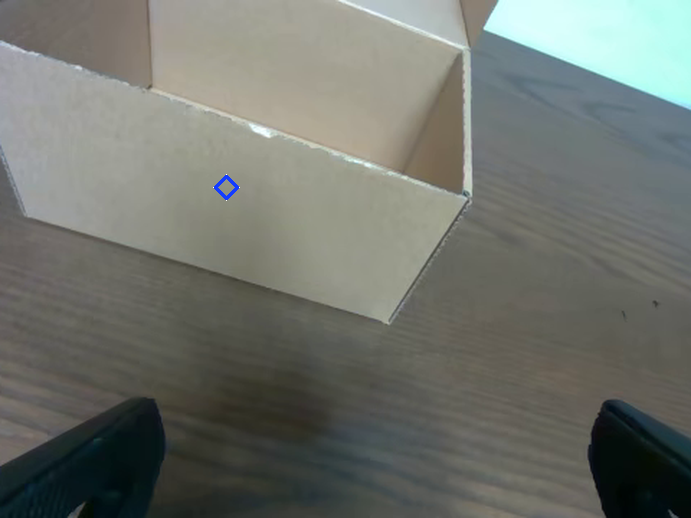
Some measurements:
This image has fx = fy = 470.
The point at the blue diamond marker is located 5 inches from the end effector's fingertips.
